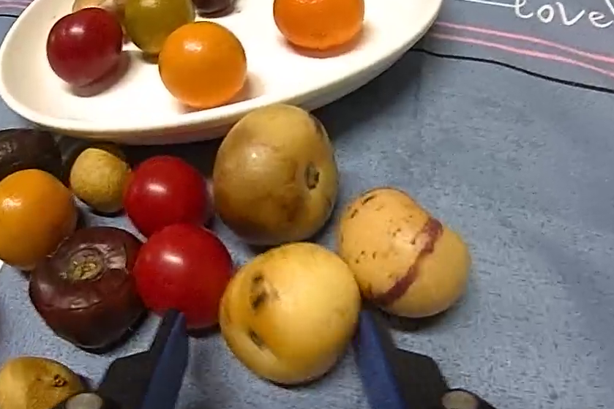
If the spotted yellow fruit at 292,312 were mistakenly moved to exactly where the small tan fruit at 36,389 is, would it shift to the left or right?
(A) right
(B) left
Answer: B
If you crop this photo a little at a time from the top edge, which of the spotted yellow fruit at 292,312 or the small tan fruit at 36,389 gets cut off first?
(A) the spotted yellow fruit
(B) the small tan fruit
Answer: A
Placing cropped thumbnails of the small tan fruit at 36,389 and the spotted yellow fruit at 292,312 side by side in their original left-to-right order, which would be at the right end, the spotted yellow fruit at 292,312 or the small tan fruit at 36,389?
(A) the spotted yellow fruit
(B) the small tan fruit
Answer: A
